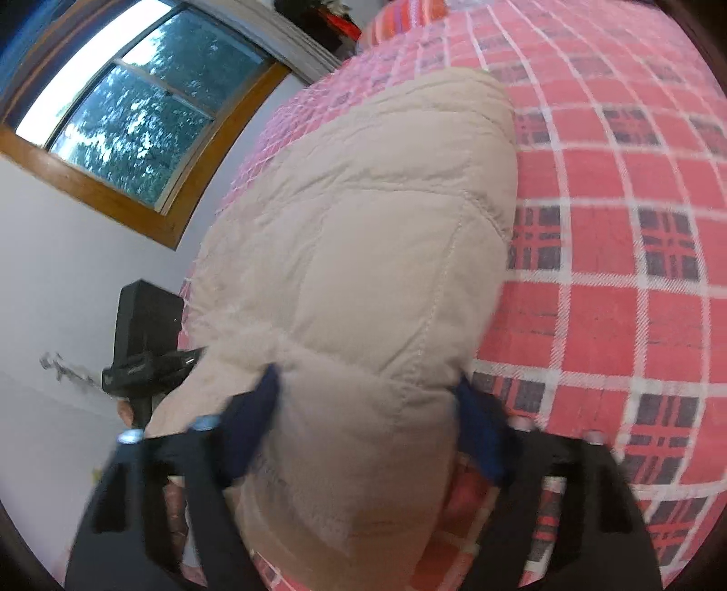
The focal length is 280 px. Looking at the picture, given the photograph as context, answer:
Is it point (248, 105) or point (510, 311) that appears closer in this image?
point (510, 311)

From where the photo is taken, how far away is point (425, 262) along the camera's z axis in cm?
10.3

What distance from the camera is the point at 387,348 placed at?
98 millimetres

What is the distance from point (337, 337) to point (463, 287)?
5.3cm

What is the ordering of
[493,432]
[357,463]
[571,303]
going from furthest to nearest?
[571,303] → [357,463] → [493,432]

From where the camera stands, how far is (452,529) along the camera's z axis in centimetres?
10.7

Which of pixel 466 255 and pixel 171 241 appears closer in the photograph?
pixel 466 255

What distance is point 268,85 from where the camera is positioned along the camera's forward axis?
1.356 m

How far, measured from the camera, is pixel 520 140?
0.533 ft

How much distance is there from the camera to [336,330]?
4.35 inches

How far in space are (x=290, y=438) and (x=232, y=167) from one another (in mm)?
1624

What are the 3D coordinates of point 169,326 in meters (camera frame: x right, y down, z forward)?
(-0.203, 0.029, 0.236)

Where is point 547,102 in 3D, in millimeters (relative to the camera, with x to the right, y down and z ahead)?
(153, -166, 152)

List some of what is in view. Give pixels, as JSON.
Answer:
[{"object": "wood-framed window", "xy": [127, 105]}]

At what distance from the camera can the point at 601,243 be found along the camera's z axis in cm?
11.1

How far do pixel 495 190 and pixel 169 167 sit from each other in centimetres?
169.8

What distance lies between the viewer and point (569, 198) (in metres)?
0.129

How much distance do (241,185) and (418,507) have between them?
0.735m
